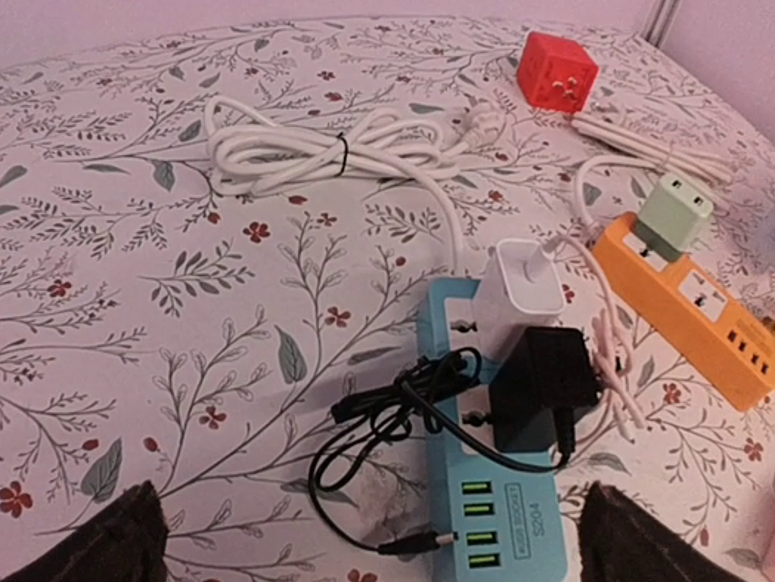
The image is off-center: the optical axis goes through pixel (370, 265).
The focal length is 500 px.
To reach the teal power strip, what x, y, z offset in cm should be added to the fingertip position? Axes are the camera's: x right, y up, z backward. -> (5.3, -4.8, -9.0)
